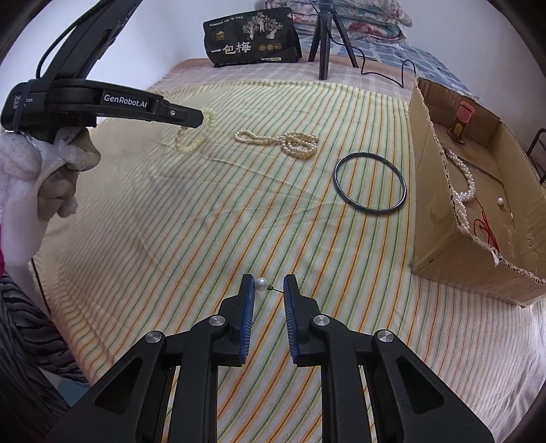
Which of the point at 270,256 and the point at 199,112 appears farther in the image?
the point at 199,112

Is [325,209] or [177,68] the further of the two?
[177,68]

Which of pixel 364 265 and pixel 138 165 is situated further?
pixel 138 165

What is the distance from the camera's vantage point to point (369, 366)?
61 mm

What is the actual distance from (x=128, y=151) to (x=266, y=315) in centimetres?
30.5

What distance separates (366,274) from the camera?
0.425 feet

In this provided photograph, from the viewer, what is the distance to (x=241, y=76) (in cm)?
34.4

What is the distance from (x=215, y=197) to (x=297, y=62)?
422mm

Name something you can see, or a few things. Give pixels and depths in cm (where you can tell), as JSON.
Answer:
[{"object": "pearl stud earring", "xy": [261, 283], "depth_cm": 13.3}, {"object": "dark green bangle", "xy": [370, 183]}, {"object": "pearl strand", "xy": [471, 189]}, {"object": "bracelet", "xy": [195, 136]}, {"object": "pearl necklace", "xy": [283, 139]}, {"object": "open cardboard box", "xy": [430, 238], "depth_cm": 10.4}]

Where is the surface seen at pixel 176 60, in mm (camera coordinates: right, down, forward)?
(-302, -548, 479)

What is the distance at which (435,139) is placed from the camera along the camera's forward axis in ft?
0.343

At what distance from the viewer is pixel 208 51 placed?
0.387m

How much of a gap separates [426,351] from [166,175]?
28.6 centimetres

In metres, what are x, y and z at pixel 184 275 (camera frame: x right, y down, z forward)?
(-0.064, 0.037, 0.149)

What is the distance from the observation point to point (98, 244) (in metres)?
0.179

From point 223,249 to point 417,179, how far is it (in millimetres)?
181

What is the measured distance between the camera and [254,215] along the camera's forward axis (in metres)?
0.165

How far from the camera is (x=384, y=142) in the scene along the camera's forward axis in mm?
190
